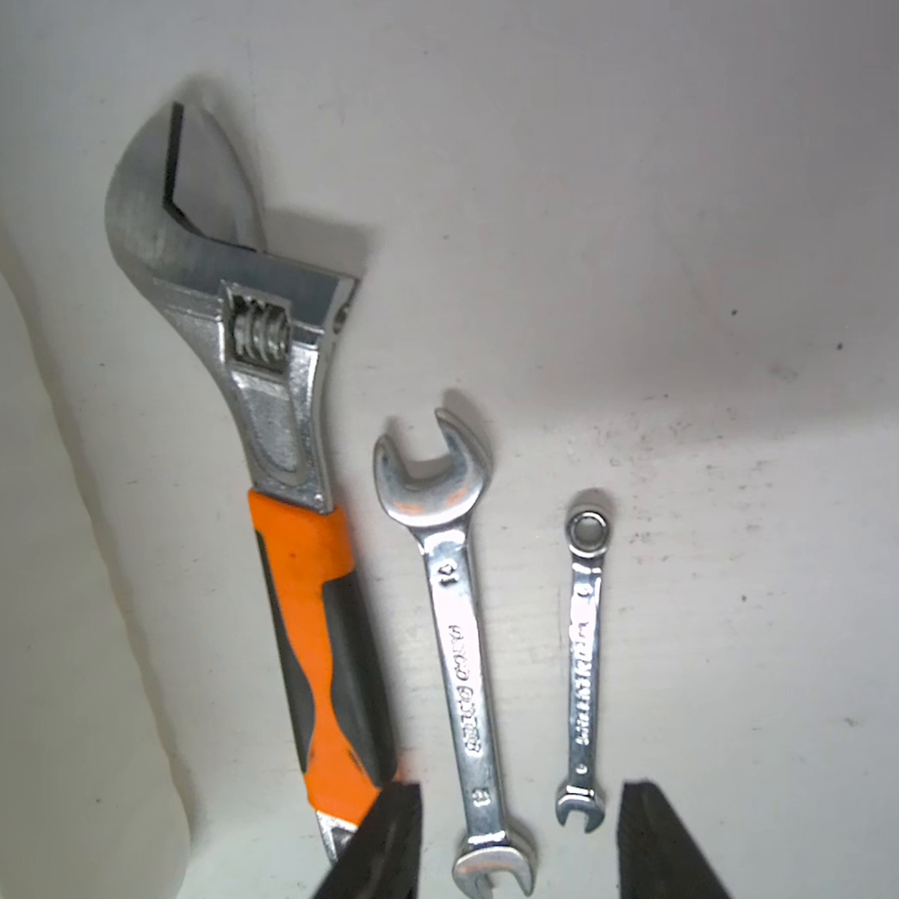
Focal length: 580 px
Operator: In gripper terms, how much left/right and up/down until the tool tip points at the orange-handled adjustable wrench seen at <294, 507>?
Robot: Left by 5.5cm, up by 1.7cm.
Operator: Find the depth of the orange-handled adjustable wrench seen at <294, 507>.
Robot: 14.7cm.
